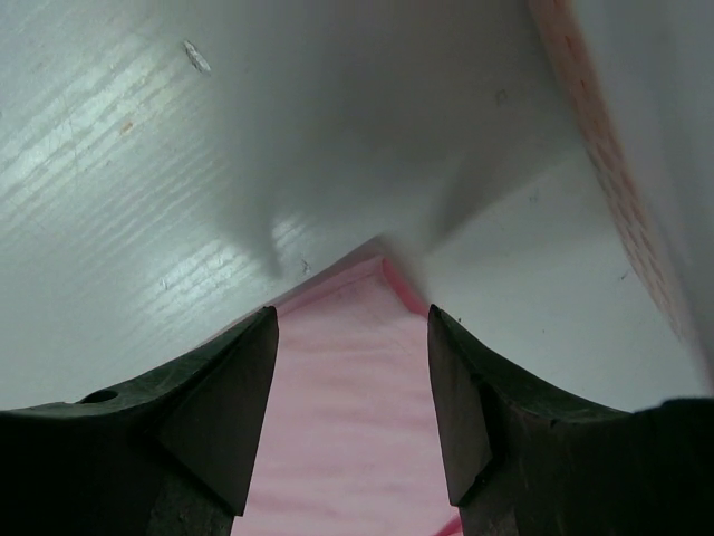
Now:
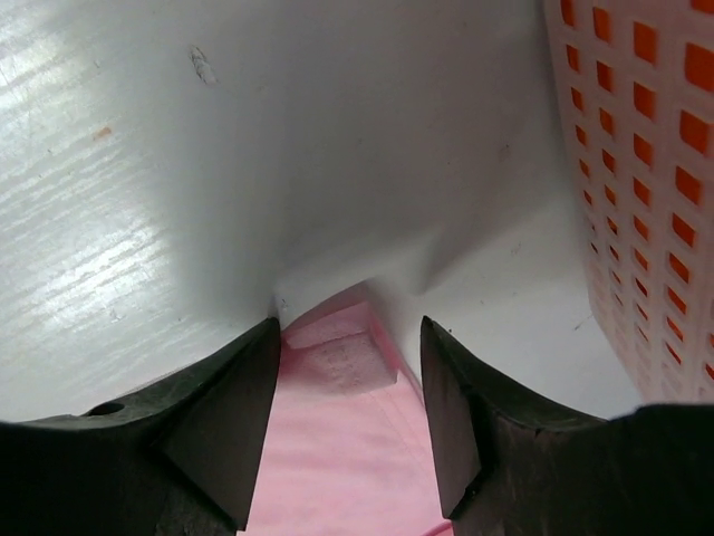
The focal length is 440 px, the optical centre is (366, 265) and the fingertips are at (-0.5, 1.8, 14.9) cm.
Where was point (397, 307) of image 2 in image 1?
[413, 261]
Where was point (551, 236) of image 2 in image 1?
[569, 183]
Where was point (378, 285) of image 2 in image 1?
[392, 240]
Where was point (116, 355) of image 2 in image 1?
[168, 320]
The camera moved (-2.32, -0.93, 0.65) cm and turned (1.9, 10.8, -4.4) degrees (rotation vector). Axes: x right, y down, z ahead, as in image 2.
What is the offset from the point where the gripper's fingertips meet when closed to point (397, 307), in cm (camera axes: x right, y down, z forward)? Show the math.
In image 1: (413, 261)
Lens distortion: small
With the camera's turn undone = (413, 261) rotated by (-1.9, -10.8, 4.4) degrees = (329, 276)
Shift in x = 329 − 397 = -68 px
Pixels from centre = 329 − 366 = -37 px
Depth = (focal length × move right − pixels from centre × move ahead) ÷ shift = (440 × (-2.32) − (-37) × 0.65) ÷ (-68) = (-1020.8 − (-24.05)) ÷ (-68) = -996.75 ÷ (-68) = 14.7 cm
Right of the camera = (x − centre x) × depth ÷ focal length = (397 − 366) × 14.7 ÷ 440 = 1.0 cm
Down from the camera = (y − centre y) × depth ÷ focal length = (307 − 265) × 14.7 ÷ 440 = 1.4 cm
From the fingertips = (right, down, depth) − fingertips = (1.0, 1.4, 14.7) − (-0.5, 1.8, 14.9) = (1.5, -0.4, -0.2) cm
Between the fingers? yes
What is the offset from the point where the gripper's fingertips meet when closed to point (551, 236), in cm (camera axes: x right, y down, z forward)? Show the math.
In image 1: (569, 183)
Lens distortion: small
With the camera's turn undone = (569, 183) rotated by (-1.9, -10.8, 4.4) degrees = (479, 214)
Shift in x = 479 − 551 = -72 px
Pixels from centre = 479 − 366 = 113 px
Depth = (focal length × move right − pixels from centre × move ahead) ÷ shift = (440 × (-2.32) − 113 × 0.65) ÷ (-72) = (-1020.8 − 73.45) ÷ (-72) = -1094.25 ÷ (-72) = 15.2 cm
Right of the camera = (x − centre x) × depth ÷ focal length = (551 − 366) × 15.2 ÷ 440 = 6.4 cm
Down from the camera = (y − centre y) × depth ÷ focal length = (236 − 265) × 15.2 ÷ 440 = -1.0 cm
From the fingertips = (right, down, depth) − fingertips = (6.4, -1.0, 15.2) − (-0.5, 1.8, 14.9) = (6.9, -2.8, 0.3) cm
Between the fingers? no
